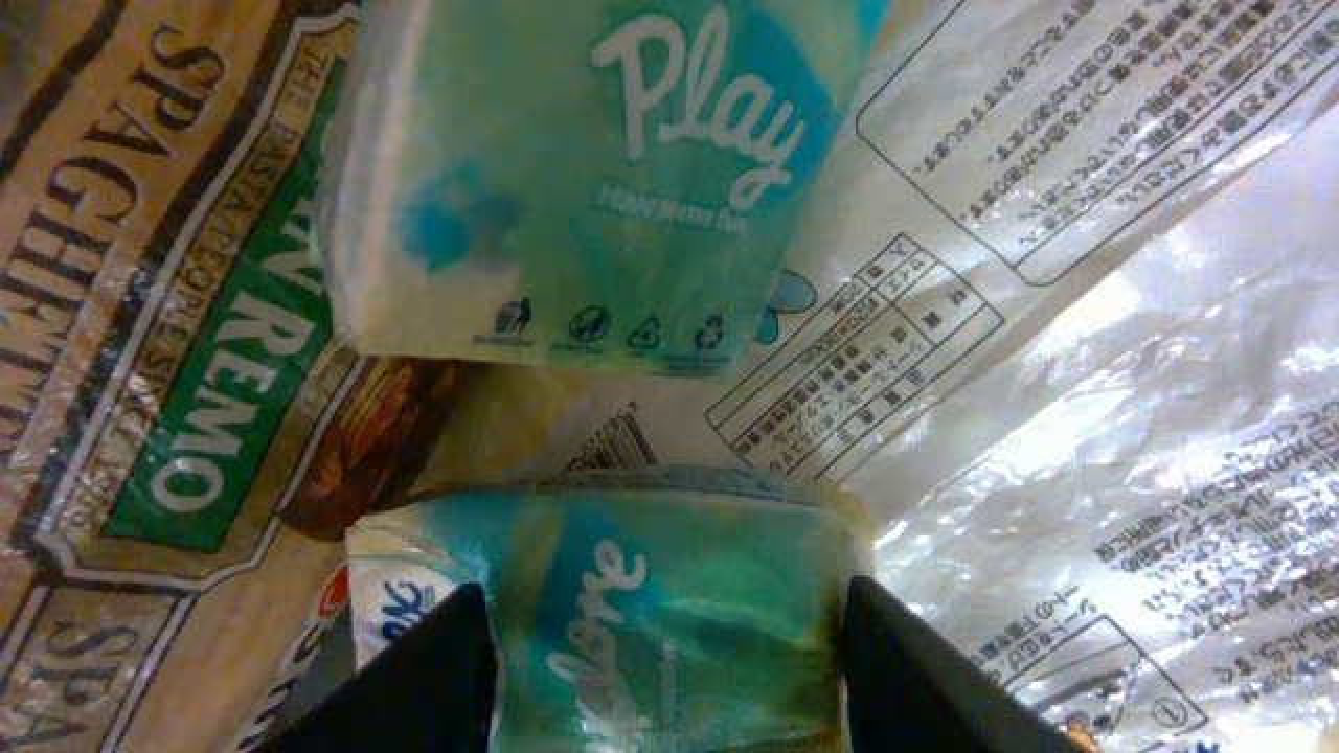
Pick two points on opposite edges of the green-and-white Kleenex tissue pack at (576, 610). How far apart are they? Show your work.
Physical span ≈ 6.7 cm
Endpoints: (354, 610), (840, 610)
Apparent span = 840 - 354 = 486 px
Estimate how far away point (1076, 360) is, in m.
0.09
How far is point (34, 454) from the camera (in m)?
0.08
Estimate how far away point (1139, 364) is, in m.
0.09
